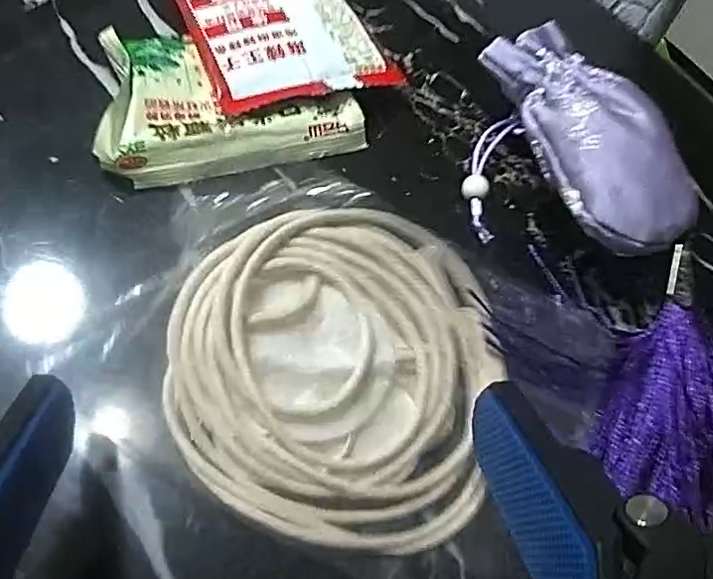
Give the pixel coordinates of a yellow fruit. yellow fruit not visible
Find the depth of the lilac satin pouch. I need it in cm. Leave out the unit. 14.9
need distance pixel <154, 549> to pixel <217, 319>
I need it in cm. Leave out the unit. 5.7
